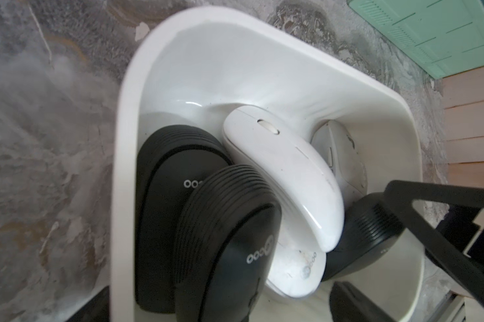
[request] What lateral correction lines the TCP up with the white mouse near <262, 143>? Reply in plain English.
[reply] Estimate: 0.021 meters to the right.
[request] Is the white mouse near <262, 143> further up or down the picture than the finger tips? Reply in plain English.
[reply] The white mouse near <262, 143> is further up in the picture.
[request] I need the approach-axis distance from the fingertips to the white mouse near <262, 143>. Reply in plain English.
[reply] 0.060 meters along the approach axis.
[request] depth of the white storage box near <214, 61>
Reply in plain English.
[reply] It's about 0.112 meters away.
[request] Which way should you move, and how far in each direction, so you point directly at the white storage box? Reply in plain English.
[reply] Move 0.007 meters to the left and 0.082 meters up to align with the white storage box.
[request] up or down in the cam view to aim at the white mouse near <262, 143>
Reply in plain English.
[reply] Go up.
